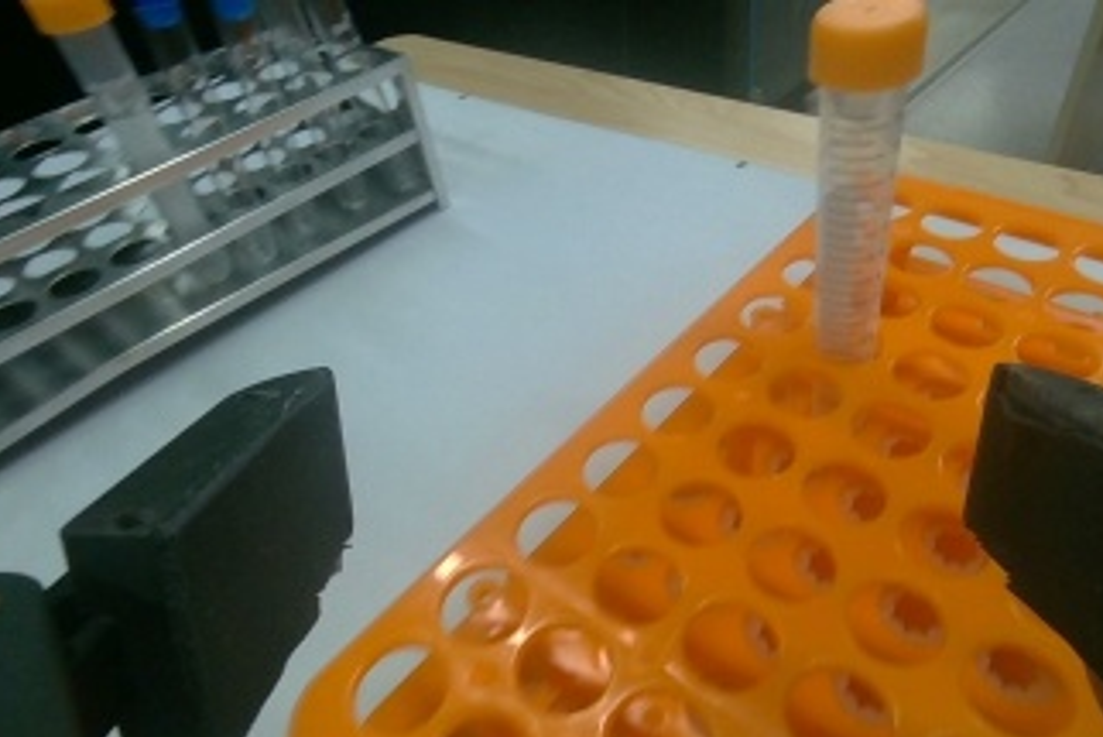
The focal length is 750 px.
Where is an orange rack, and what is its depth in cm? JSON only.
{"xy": [714, 639], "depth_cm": 14.3}
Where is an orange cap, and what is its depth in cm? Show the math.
Position in the image: (844, 49)
Edge pixels: (813, 46), (923, 46)
Span in pixels = 923 - 813 = 110 px
Physical span ≈ 1.9 cm
Depth = focal length · physical span / span in pixels = 750 · 1.9 / 110 = 13.0 cm
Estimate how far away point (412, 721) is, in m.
0.14
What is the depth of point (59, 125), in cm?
29.7
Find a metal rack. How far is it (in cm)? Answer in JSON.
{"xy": [42, 282], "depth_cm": 26.8}
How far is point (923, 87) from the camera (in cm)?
195.1
